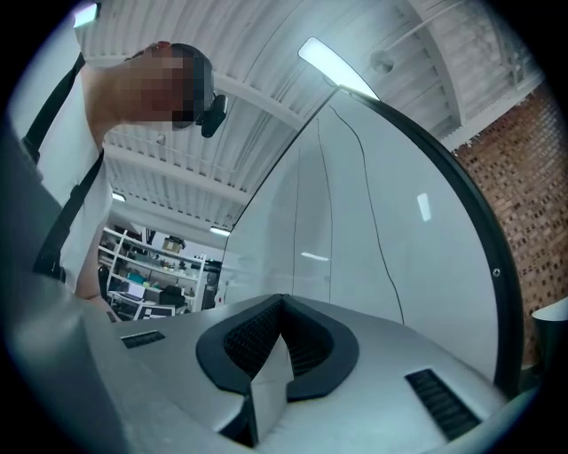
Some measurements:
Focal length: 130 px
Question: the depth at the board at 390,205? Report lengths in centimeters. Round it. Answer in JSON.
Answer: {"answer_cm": 12}

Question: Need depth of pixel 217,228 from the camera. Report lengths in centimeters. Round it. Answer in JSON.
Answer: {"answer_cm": 286}

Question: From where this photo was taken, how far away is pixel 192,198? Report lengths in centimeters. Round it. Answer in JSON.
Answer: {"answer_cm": 258}

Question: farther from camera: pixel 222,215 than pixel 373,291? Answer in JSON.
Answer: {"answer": true}

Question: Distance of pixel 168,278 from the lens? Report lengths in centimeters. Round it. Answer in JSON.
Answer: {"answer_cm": 238}

